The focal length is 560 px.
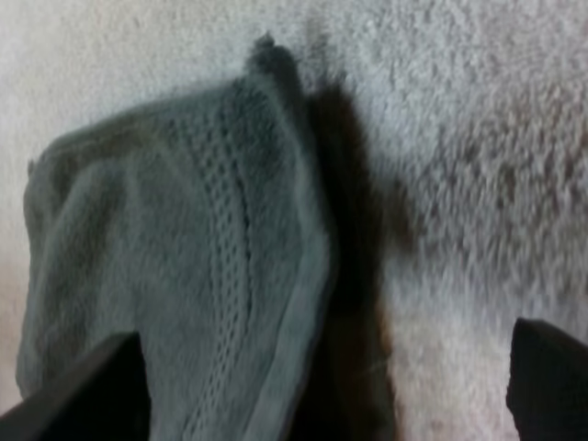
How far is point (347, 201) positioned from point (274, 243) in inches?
1.14

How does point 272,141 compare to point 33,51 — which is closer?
point 272,141

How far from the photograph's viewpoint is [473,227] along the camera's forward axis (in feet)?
0.52

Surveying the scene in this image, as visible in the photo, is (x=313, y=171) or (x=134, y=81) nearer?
(x=313, y=171)

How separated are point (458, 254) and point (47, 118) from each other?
0.32m

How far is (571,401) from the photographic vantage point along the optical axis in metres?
0.09

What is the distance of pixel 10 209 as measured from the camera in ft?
1.51

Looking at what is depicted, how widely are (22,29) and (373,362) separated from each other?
348 millimetres

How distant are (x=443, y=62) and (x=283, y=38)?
0.07m

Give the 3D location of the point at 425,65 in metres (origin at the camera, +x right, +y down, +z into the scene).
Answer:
(0.036, -0.047, 0.162)

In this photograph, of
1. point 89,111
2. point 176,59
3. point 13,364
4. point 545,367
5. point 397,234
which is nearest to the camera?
point 545,367

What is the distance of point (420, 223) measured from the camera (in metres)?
0.17

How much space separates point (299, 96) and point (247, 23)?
5.0 cm

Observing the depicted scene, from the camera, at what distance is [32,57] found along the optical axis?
0.39 metres

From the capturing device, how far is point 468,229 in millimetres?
158

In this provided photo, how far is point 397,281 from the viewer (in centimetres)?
17.9

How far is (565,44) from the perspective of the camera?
133mm

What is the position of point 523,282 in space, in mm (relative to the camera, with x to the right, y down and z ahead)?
(59, 14, 148)

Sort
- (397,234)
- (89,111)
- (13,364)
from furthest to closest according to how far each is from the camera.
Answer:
(13,364) > (89,111) > (397,234)

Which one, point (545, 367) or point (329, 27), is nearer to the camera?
point (545, 367)

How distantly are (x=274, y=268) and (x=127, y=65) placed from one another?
15.8cm

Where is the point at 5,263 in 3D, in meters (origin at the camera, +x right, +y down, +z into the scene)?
(-0.255, 0.030, 0.488)

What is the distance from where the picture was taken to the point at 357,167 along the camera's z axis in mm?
184
